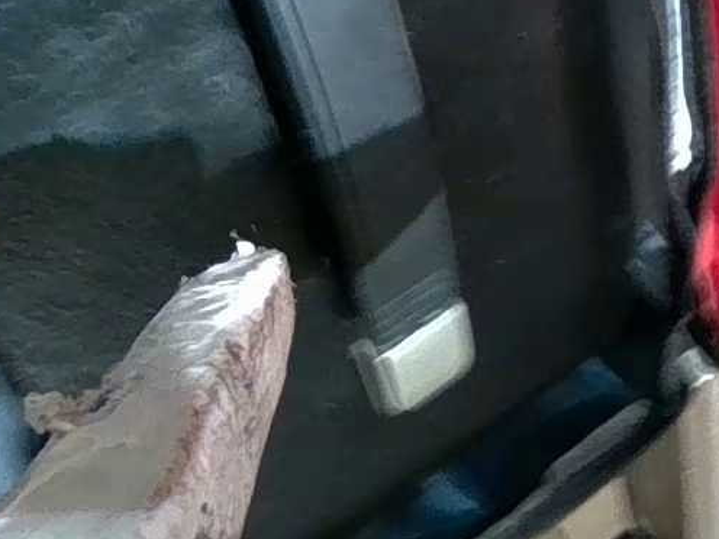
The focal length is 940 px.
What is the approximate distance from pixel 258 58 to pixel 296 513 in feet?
0.432

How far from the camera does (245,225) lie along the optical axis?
0.774 feet

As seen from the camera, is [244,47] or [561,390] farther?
[561,390]

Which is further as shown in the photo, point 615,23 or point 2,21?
point 615,23

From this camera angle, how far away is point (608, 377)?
309 millimetres

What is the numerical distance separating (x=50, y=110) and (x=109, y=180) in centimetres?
1.8

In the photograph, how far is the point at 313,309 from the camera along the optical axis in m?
0.254

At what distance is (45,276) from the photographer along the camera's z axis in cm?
21.9

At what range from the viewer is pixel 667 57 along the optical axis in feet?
0.876

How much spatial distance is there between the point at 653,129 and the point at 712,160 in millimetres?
22

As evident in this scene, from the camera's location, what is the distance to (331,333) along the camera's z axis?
0.261 m

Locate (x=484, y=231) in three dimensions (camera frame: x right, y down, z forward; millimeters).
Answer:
(36, -11, 274)

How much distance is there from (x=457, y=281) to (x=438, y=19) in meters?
0.074

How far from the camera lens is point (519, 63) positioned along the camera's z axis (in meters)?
0.257

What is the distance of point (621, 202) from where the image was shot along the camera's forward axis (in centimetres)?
29.5

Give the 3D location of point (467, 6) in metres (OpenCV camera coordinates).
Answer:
(0.028, -0.067, 0.242)

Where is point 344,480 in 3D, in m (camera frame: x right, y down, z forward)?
(-0.004, 0.063, 0.282)

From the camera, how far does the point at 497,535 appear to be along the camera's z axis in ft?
0.912

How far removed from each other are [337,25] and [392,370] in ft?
0.299

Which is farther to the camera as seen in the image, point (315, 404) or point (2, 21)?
point (315, 404)

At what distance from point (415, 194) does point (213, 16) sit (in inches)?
2.61
